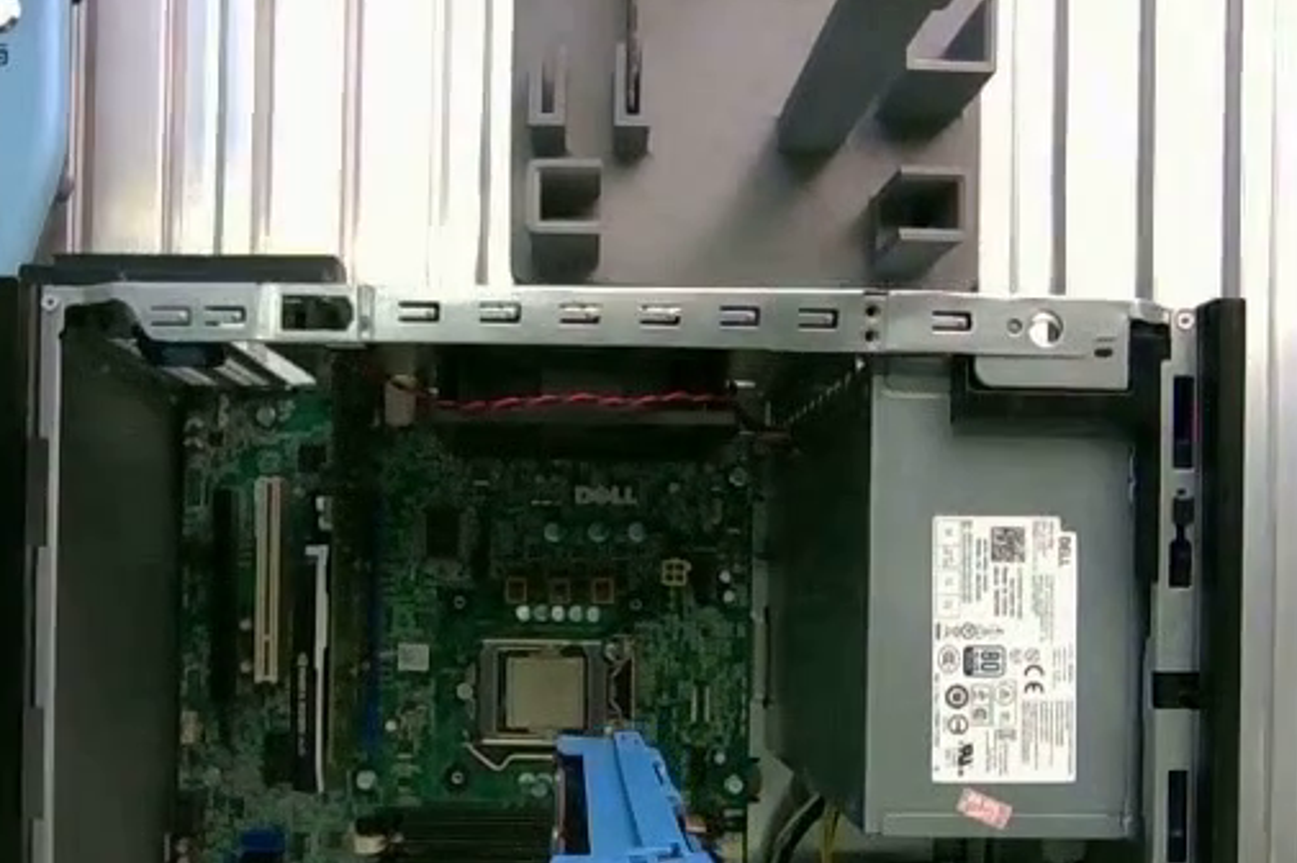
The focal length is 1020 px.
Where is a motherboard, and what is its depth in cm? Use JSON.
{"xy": [409, 604], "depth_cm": 43.5}
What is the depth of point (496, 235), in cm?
44.7
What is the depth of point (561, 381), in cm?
29.2
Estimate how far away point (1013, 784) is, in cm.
29.5
